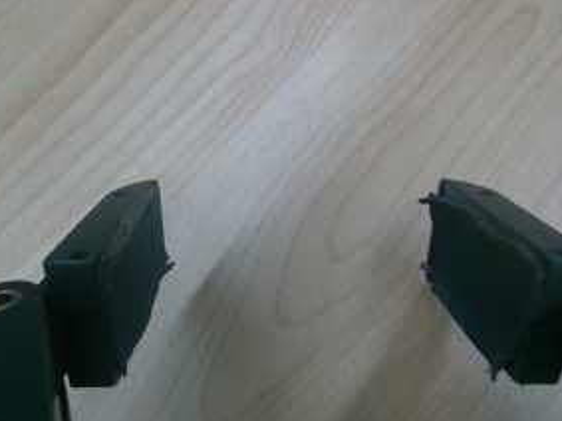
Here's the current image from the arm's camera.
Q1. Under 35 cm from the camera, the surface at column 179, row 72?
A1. yes

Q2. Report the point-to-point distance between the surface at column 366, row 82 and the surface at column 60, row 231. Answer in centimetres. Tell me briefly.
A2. Somewhere around 10.3 cm.

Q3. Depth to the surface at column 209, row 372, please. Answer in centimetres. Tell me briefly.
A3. Around 10.7 cm.

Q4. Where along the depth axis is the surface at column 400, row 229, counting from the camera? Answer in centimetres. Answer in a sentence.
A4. I'd estimate 11.7 cm.

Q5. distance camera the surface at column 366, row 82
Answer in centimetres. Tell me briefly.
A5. Looks like 13.6 cm.

